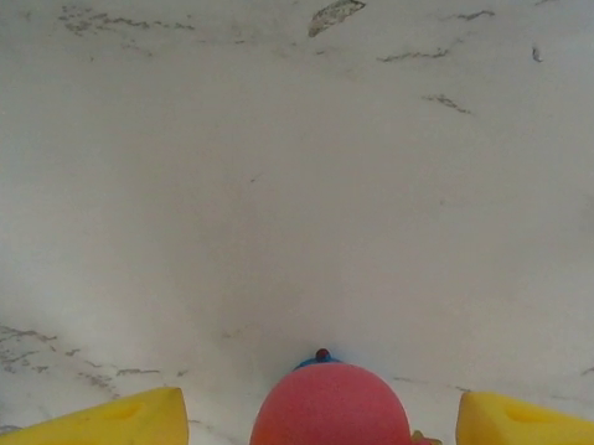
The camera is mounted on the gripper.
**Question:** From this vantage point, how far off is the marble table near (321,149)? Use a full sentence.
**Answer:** The camera sees the marble table near (321,149) at a depth of 11.5 centimeters.

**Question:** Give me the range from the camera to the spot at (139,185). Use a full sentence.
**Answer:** Along the camera's viewing axis, the spot at (139,185) is 11.6 centimeters out.

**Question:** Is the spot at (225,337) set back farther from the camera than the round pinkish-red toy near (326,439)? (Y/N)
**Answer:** Y

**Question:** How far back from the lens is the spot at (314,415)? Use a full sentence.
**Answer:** The spot at (314,415) sits 7.9 centimeters from the camera.

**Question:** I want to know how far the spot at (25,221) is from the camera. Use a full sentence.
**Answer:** The estimated depth of the spot at (25,221) from the camera is 11.6 centimeters.

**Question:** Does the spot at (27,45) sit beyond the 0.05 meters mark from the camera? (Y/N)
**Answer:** Y

